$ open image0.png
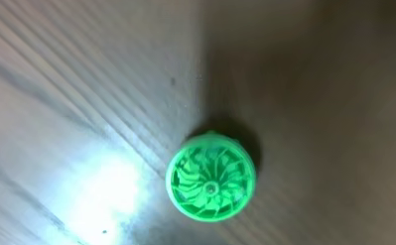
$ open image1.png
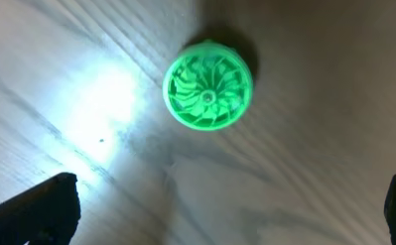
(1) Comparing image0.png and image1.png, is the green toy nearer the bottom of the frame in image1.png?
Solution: No
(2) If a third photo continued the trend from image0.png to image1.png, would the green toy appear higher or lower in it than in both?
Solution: Higher
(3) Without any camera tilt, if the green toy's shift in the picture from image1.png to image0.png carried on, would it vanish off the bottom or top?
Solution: Bottom
